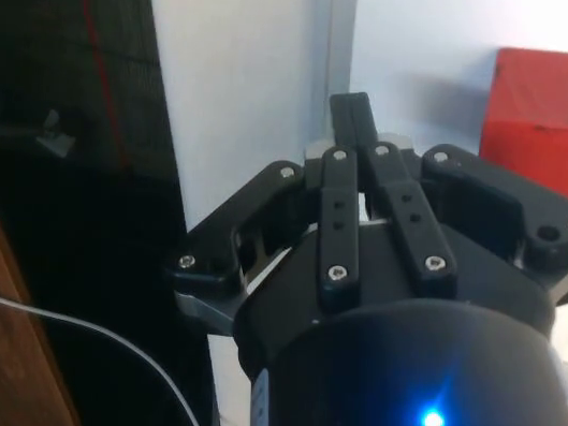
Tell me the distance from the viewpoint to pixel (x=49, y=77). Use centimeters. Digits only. 138.1
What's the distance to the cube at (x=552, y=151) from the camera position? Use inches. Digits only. 8.9
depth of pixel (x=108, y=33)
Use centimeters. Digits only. 127.7
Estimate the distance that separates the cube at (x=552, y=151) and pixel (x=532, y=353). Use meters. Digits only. 0.122
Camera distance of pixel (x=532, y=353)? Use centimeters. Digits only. 12.2
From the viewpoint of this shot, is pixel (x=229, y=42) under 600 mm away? Yes.
